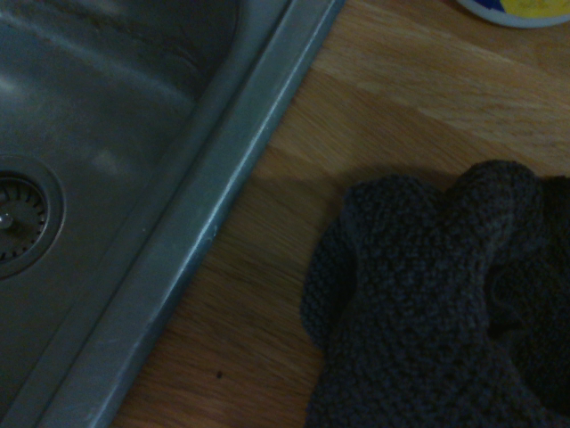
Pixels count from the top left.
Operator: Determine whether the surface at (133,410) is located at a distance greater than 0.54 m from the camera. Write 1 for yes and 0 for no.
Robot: 0
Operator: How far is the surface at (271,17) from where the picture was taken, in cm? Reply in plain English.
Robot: The camera sees the surface at (271,17) at a depth of 30.8 cm.
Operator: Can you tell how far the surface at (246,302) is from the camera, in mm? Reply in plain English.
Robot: The distance between the lens and the surface at (246,302) is 266 mm.
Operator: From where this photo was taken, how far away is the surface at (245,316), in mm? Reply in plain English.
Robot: Seen from the camera, the surface at (245,316) lies at a depth of 264 mm.
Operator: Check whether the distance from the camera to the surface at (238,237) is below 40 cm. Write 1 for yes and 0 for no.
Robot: 1
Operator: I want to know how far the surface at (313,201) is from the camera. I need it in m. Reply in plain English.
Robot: Seen from the camera, the surface at (313,201) lies at a depth of 0.279 m.
